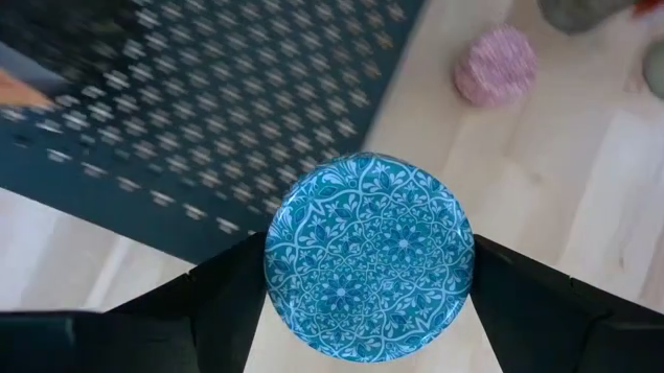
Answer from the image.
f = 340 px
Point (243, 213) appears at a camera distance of 0.157 metres.
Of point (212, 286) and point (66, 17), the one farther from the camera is point (66, 17).
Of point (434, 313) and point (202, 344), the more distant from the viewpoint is point (434, 313).
